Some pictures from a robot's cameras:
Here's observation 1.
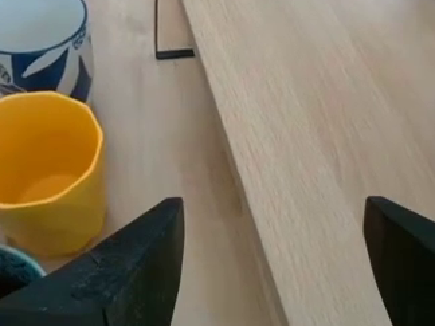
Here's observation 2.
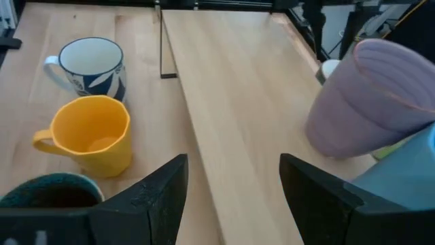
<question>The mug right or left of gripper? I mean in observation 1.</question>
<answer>Left</answer>
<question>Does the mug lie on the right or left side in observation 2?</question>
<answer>Left</answer>
